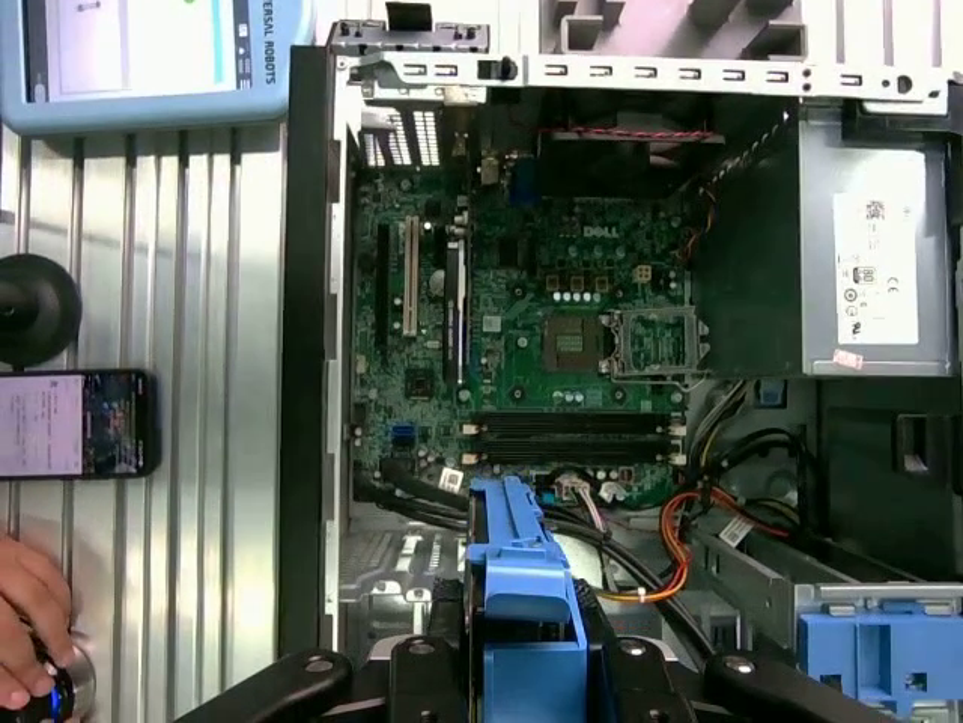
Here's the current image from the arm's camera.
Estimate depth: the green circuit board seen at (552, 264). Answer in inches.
17.4
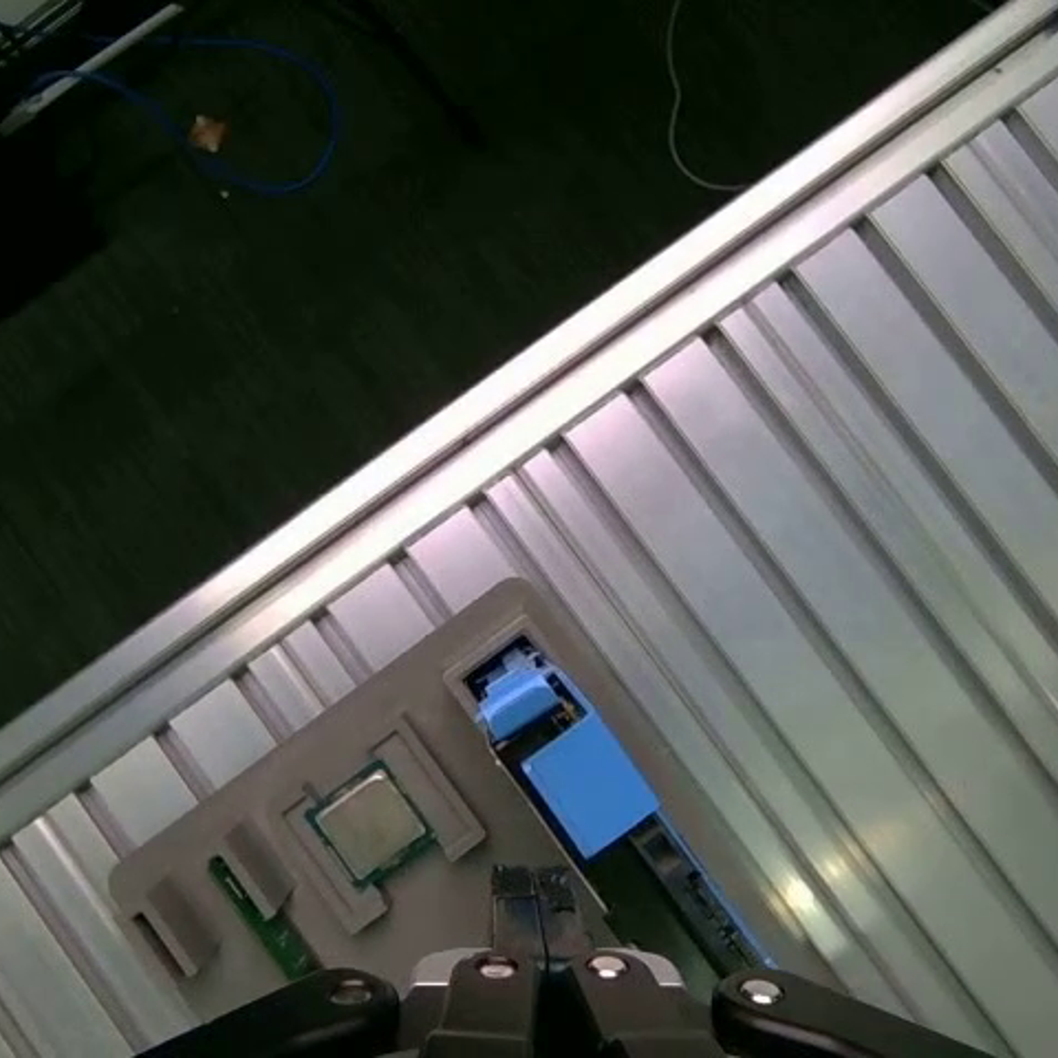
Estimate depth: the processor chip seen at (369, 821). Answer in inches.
12.9
